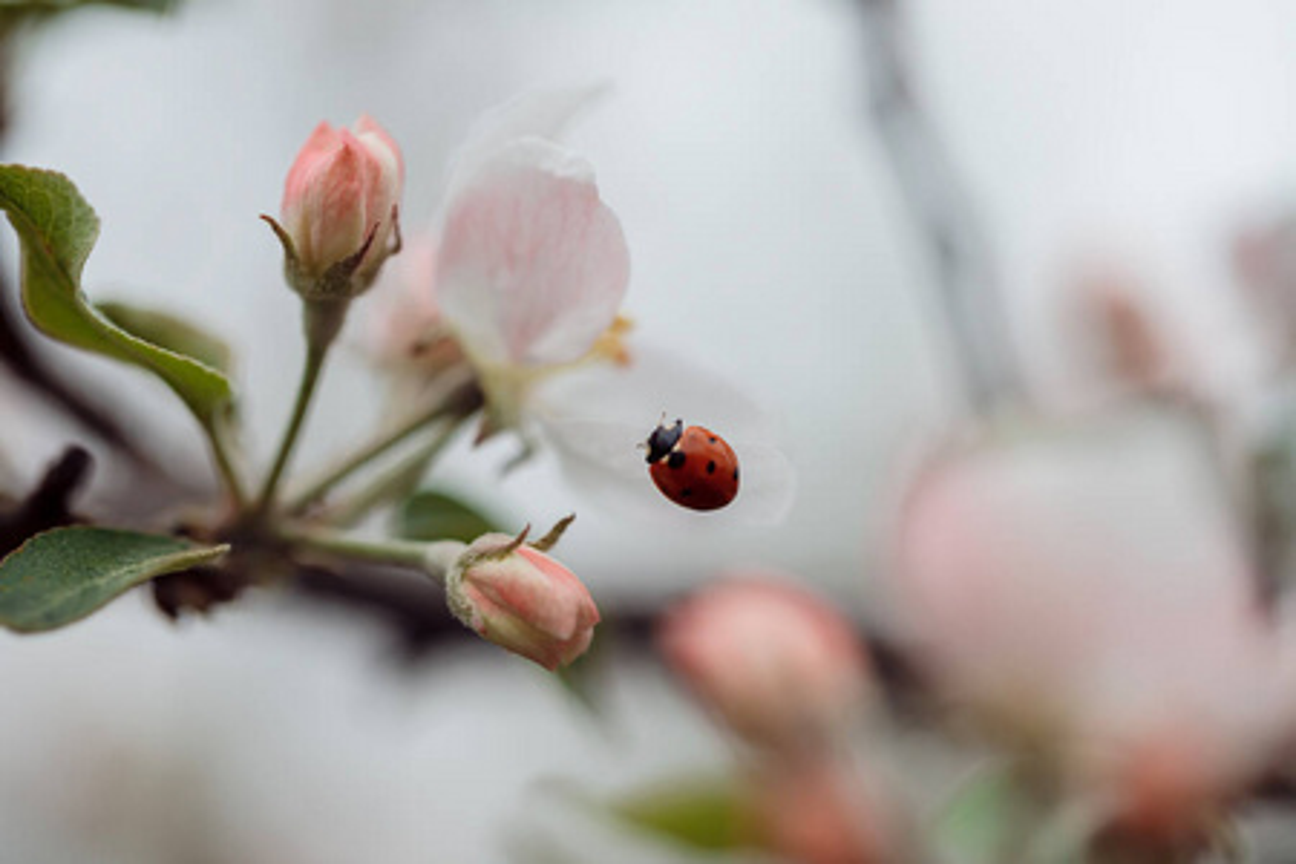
how far apart the apple blossom near (528, 269) and the flower stem near (306, 387)
That's roughly 18 mm.
How far does the camera sit from the apple blossom near (528, 269)?
It's roughly 150 mm from the lens.
What depth would a depth sensor at the camera report for the flower stem near (306, 387)?
Roughly 151 mm from the viewpoint.
distance camera pixel (300, 246)
Maybe 147 mm.
What's the range from the camera to pixel (280, 540)?
Roughly 155 mm from the viewpoint.
How much is the distance from pixel (280, 540) to pixel (300, 246)?
Close to 23 mm.
What's the depth to pixel (462, 217)?
Depth: 148 mm.
